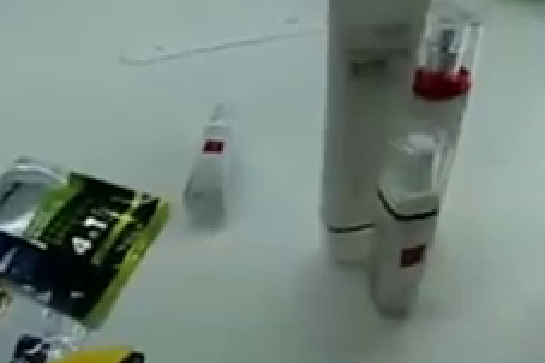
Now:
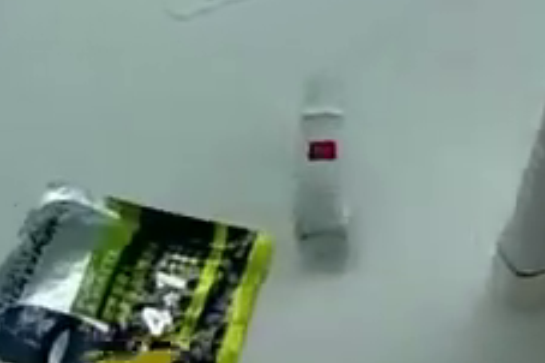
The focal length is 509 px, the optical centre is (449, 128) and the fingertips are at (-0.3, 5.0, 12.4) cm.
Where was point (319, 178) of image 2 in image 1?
[207, 163]
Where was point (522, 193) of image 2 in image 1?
[323, 168]
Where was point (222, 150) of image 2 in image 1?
[147, 148]
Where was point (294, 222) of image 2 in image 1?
[184, 189]
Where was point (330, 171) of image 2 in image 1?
[216, 160]
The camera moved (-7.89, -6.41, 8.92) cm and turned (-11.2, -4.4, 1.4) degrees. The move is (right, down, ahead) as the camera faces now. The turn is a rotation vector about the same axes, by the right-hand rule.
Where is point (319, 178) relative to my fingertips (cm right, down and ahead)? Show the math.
In image 1: (207, 163)
Lens distortion: large, but it has little effect on this depth
Corrected for the turn = (207, 163) rotated by (11.2, 4.4, -1.4) degrees = (252, 69)
Parallax in y = 69 - 178 = -109 px
Pixels from centre = 69 - 128 = -59 px
Depth = (focal length * move down - pixels from centre * move ahead) / parallax = (509 * (-6.41) - (-59) * 8.92) / (-109) = (-3262.69 - (-526.28)) / (-109) = -2736.41 / (-109) = 25.1 cm
Right of the camera ≈ -6.6 cm
Down from the camera ≈ 2.5 cm
From the fingertips = (right, down, depth) - fingertips = (-6.6, 2.5, 25.1) - (-0.3, 5.0, 12.4) = (-6.3, -2.5, 12.7) cm
Would the fingertips close on that exact spot? no
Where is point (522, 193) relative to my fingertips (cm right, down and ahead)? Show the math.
In image 1: (323, 168)
Lens distortion: small
Corrected for the turn = (323, 168) rotated by (11.2, 4.4, -1.4) degrees = (363, 71)
Parallax in x = 363 - 522 = -159 px
Pixels from centre = 363 - 449 = -86 px
Depth = (focal length * move right - pixels from centre * move ahead) / parallax = (509 * (-7.89) - (-86) * 8.92) / (-159) = (-4016.01 - (-767.12)) / (-159) = -3248.89 / (-159) = 20.4 cm
Right of the camera = (x - centre x) * depth / focal length = (522 - 449) * 20.4 / 509 = 2.9 cm
Down from the camera = (y - centre y) * depth / focal length = (193 - 128) * 20.4 / 509 = 2.6 cm
From the fingertips = (right, down, depth) - fingertips = (2.9, 2.6, 20.4) - (-0.3, 5.0, 12.4) = (3.2, -2.4, 8.0) cm
Would the fingertips close on that exact spot? no
